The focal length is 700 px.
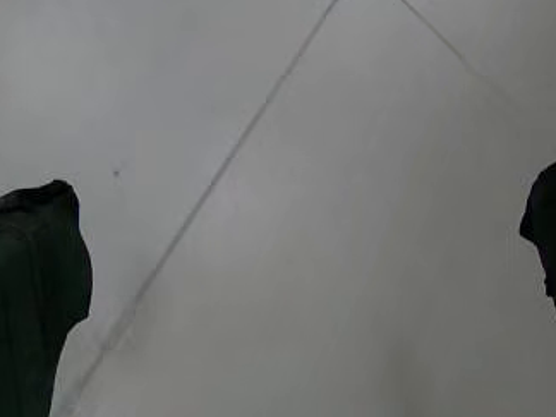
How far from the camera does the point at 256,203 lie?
0.460 metres

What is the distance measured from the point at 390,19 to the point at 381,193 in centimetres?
13.8

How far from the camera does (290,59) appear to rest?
0.485 m

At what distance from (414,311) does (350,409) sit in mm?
84

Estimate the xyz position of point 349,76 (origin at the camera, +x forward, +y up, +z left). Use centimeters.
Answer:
(50.7, 9.8, -5.2)

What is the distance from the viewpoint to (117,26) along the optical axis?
1.392ft

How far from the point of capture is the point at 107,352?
396mm

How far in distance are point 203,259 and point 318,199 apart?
95mm

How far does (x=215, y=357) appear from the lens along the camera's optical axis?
1.402ft

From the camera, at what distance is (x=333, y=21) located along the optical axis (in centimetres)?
50.6

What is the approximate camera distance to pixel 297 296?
462mm

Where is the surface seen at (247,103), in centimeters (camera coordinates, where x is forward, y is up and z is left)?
(46.6, 7.2, 2.1)

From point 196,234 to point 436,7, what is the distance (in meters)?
0.283

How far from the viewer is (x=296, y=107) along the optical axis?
0.483 m

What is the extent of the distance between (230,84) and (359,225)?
13.4 cm

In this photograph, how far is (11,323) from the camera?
0.077m

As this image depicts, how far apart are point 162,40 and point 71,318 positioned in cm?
36.4

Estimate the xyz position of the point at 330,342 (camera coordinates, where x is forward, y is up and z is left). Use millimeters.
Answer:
(468, -87, -34)
